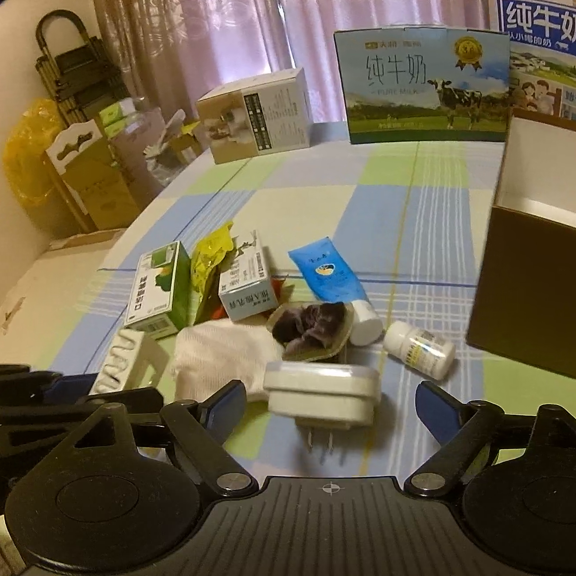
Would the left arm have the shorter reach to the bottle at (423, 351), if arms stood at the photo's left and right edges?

no

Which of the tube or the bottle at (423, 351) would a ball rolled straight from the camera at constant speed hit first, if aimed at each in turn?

the bottle

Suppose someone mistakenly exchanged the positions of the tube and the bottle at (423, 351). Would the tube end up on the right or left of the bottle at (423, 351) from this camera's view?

right

